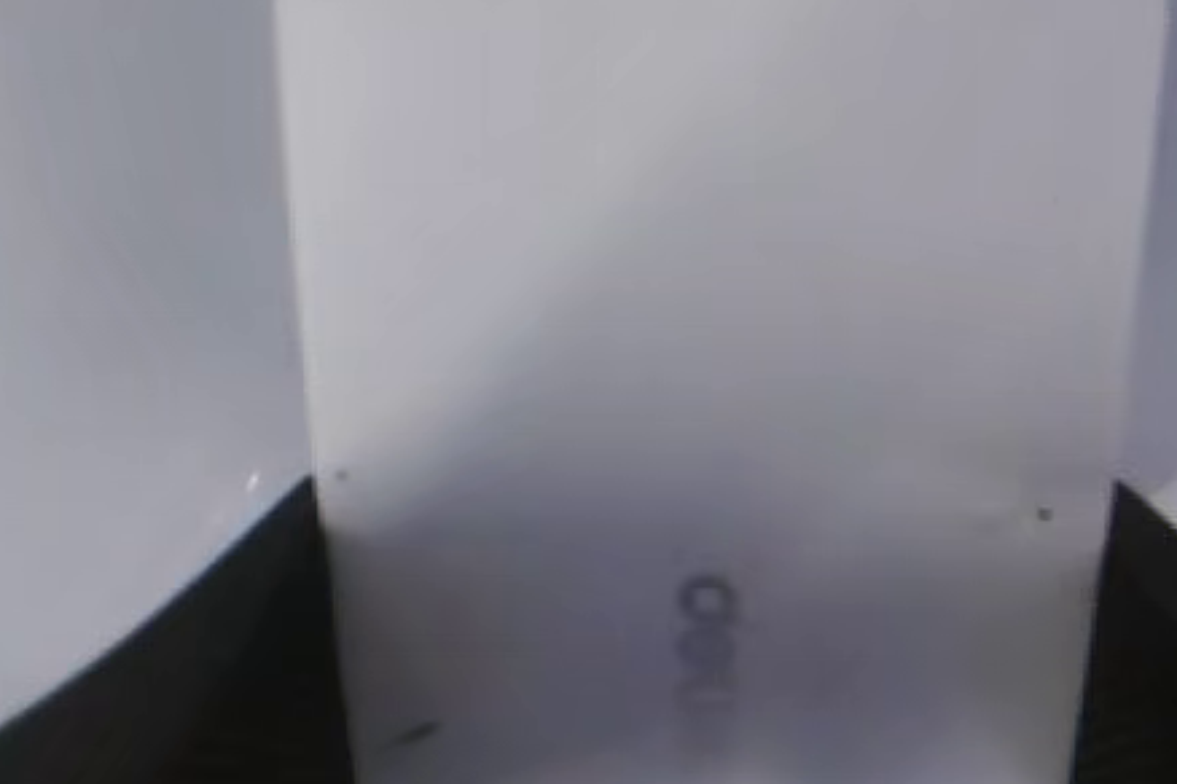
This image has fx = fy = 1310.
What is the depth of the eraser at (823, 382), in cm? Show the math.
Real size ≈ 6.1 cm
Edges: (307, 382), (1124, 382)
Size in the image = 1124 - 307 = 817 px
Distance = focal length * real size / size in the image = 1310 * 6.1 / 817 = 9.8 cm
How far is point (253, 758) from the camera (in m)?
0.086
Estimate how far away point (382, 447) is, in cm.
10.1
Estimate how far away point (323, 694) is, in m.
0.099
